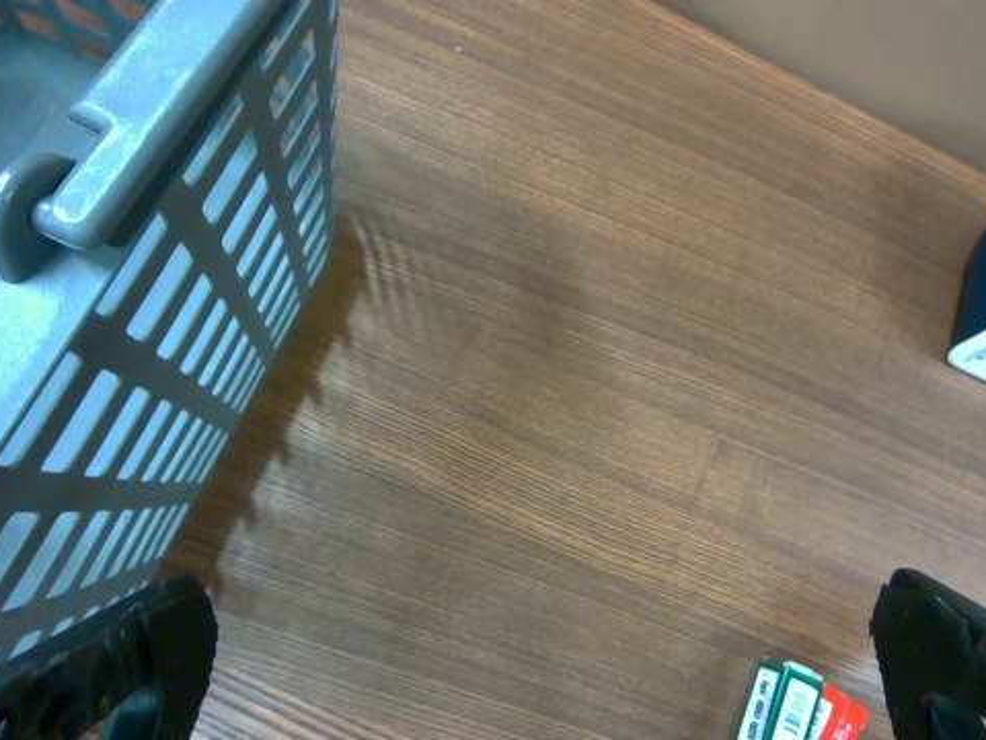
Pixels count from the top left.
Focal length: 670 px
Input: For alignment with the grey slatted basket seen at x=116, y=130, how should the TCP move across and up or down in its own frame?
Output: To line the gripper up with the grey slatted basket seen at x=116, y=130 in its own frame, it should move 7.0 cm to the left and 6.0 cm up.
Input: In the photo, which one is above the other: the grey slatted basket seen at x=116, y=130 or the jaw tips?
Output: The grey slatted basket seen at x=116, y=130 appears above the jaw tips in the photo.
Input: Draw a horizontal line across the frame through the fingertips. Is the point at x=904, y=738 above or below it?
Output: In the frame, the point at x=904, y=738 is below the fingertips.
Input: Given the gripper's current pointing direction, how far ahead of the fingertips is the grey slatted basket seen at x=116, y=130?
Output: In the pointing direction, the distance still to close between the jaws and the grey slatted basket seen at x=116, y=130 is 4.3 cm.
